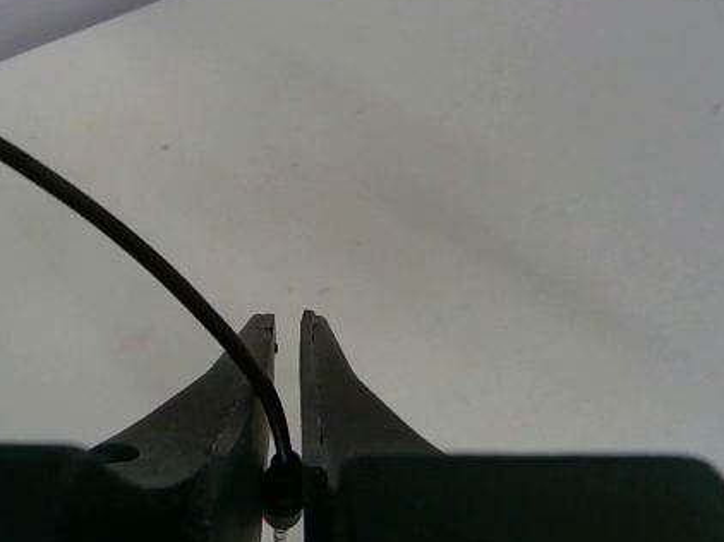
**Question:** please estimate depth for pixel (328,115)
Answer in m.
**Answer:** 0.525 meters

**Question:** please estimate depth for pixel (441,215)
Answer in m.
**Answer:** 0.436 meters

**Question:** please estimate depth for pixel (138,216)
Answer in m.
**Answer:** 0.451 meters

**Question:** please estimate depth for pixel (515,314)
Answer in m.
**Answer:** 0.376 meters

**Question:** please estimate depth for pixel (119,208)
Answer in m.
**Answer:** 0.458 meters

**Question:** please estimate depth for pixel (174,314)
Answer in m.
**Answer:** 0.386 meters

